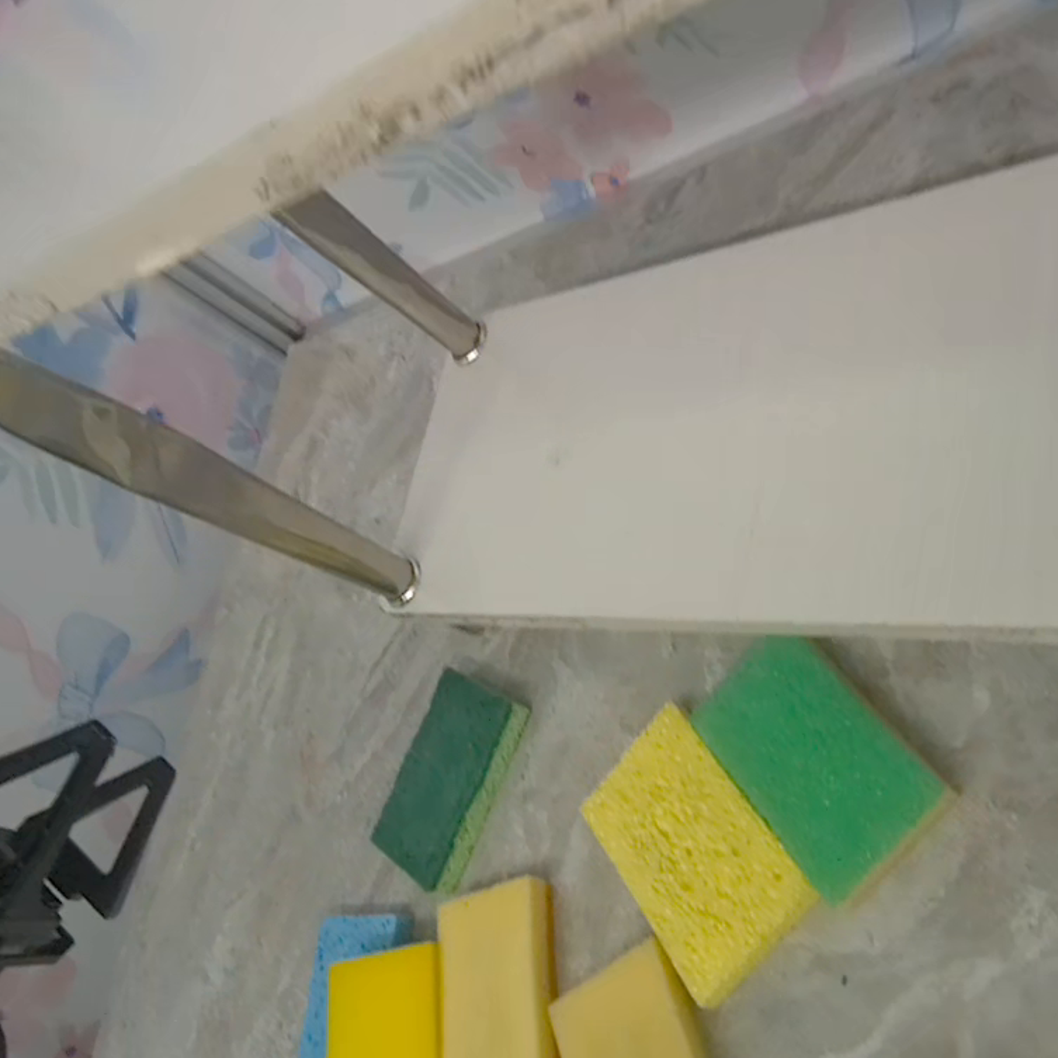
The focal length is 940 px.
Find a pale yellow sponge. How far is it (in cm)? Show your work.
Location: (707, 870)
Edges: (620, 760), (763, 957)
Apparent size = sqrt((763 - 620)^2 + (957 - 760)^2) = 243 px
Real size ≈ 12.1 cm
Depth = focal length * real size / apparent size = 940 * 12.1 / 243 = 46.8 cm
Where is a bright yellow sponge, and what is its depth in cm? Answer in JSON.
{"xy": [380, 987], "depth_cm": 53.8}
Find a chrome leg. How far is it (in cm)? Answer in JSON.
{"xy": [79, 425], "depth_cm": 44.0}
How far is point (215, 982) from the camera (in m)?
0.687
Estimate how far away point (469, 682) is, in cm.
59.5
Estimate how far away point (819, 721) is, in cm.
43.7
